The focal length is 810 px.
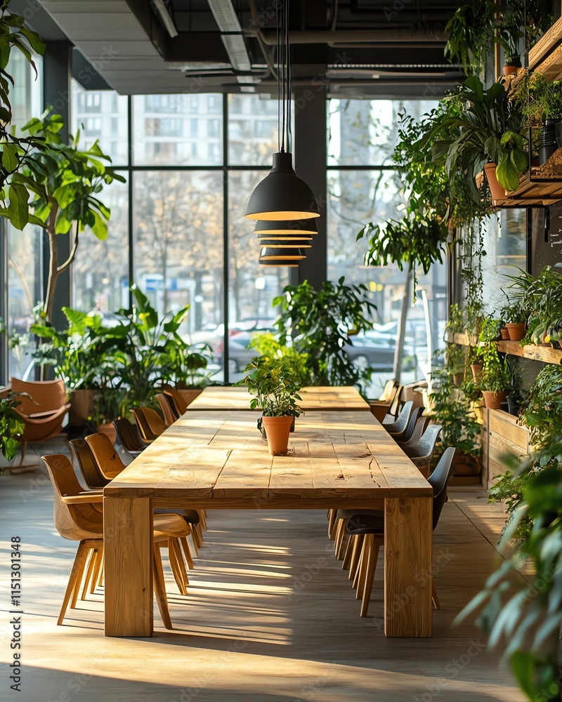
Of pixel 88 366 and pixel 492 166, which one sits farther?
pixel 88 366

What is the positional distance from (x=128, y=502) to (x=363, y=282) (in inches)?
277

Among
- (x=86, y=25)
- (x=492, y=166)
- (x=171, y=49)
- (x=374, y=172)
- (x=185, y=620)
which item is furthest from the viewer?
(x=374, y=172)

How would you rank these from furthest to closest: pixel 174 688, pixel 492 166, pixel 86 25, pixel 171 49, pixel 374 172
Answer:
pixel 374 172 > pixel 171 49 > pixel 86 25 > pixel 492 166 > pixel 174 688

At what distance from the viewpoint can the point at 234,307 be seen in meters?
10.3

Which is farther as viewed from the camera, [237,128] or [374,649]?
[237,128]

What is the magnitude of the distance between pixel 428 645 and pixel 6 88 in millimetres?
2789

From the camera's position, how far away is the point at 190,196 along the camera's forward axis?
10.2 meters

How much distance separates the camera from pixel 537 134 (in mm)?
4422

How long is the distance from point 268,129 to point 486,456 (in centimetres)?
524

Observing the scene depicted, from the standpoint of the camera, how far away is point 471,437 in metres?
7.16

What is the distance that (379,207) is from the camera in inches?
395

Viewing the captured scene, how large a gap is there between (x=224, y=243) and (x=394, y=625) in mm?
7244

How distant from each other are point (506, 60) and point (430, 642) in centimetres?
454

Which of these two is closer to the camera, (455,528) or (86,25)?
(455,528)

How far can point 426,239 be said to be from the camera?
8.19 metres

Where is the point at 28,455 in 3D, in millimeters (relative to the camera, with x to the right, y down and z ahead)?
(-2692, 1119, 8602)

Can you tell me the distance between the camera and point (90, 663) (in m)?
3.29

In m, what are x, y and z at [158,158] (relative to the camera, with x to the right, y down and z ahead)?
(-1.55, -2.44, 10.20)

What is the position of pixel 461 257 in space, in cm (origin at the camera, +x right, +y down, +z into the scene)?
(174, -90, 779)

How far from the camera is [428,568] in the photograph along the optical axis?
3523 millimetres

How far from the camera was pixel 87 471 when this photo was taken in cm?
417

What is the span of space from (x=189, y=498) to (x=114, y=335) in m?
5.81
